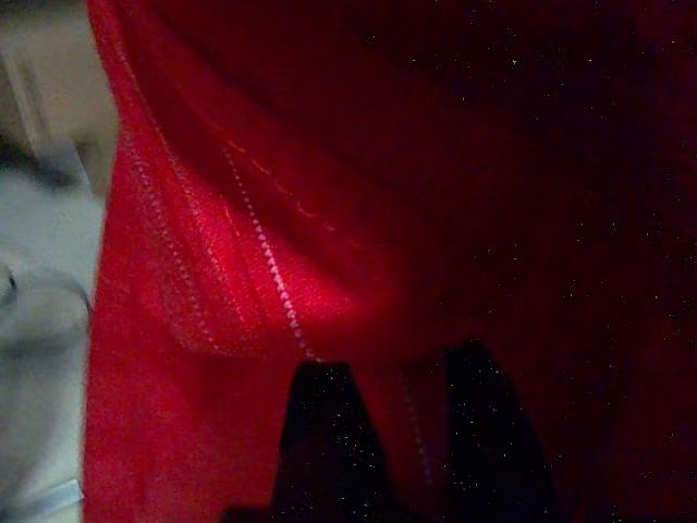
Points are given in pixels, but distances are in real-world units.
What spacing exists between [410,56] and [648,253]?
0.207ft

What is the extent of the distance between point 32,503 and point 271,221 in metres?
0.799

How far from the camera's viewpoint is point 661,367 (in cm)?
8.8

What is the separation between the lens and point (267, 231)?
80mm

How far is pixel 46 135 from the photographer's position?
33.82 inches

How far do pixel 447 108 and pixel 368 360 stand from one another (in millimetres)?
49

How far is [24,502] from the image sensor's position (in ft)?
2.097

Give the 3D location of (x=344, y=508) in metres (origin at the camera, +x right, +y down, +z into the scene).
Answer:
(-0.001, 0.032, 0.058)

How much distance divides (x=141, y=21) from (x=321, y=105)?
3.9cm

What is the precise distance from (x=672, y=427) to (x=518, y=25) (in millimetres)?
85

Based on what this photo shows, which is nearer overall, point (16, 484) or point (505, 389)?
point (505, 389)

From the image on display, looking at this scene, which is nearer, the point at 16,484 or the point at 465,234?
the point at 465,234

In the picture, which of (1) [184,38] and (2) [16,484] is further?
(2) [16,484]

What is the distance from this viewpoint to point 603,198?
90 mm

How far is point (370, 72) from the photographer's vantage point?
0.082m

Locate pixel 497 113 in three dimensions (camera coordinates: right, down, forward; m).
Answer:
(0.028, -0.028, 0.085)

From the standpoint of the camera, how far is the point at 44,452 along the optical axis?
69.0 centimetres

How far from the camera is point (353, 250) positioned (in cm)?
7.7

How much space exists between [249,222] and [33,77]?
94.7 centimetres

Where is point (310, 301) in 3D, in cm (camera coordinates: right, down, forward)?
(-0.7, 0.7, 7.7)

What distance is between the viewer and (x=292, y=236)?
0.259 feet
